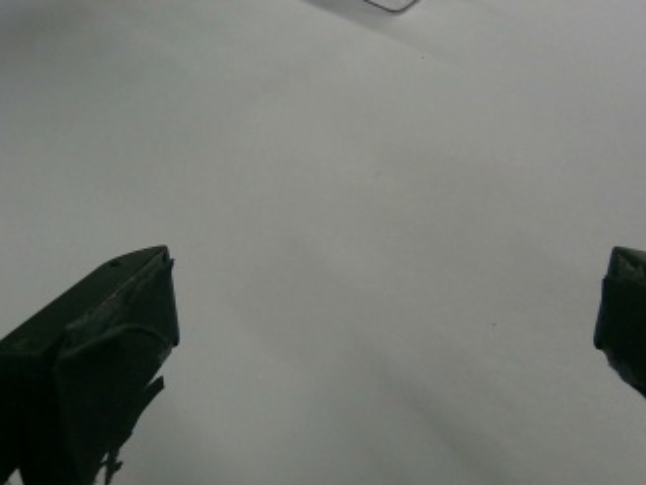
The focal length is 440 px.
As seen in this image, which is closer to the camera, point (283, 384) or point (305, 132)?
point (283, 384)

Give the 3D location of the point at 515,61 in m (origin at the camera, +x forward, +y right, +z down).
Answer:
(0.250, 0.113, -0.106)

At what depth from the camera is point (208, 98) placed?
264 mm

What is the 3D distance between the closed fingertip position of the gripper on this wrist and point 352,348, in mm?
72

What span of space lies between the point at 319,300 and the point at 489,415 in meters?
0.079

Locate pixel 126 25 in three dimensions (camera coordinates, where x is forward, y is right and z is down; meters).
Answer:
(0.316, -0.139, -0.154)

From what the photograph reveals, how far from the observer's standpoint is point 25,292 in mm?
208

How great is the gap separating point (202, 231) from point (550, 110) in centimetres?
19.1

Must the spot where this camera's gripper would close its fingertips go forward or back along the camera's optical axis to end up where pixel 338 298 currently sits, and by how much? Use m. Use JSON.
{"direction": "forward", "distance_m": 0.075}

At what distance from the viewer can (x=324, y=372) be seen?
6.73 inches

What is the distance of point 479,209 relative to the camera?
0.201 meters

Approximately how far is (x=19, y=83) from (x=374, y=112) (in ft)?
0.767

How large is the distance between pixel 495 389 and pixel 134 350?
133 mm

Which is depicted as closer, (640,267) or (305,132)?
(640,267)

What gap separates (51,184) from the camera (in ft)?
0.792

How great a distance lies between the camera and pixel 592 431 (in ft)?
0.488

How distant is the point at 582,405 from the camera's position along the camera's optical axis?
0.503 ft

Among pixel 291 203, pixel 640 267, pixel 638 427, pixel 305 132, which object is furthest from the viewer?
pixel 305 132

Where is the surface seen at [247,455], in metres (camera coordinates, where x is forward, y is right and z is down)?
(0.159, -0.027, 0.077)

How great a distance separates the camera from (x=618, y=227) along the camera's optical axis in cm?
18.8

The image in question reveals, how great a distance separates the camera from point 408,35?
10.78 inches

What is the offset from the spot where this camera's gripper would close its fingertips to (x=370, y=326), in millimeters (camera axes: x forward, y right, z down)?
(67, 6, 28)

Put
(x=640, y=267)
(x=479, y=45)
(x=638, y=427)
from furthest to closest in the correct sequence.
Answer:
(x=479, y=45)
(x=638, y=427)
(x=640, y=267)

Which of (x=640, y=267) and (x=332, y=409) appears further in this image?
(x=332, y=409)

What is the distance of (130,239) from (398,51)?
0.189 meters

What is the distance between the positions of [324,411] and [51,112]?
0.245 metres

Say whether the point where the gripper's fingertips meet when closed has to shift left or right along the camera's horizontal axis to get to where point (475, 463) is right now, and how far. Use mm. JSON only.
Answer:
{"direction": "right", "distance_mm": 39}
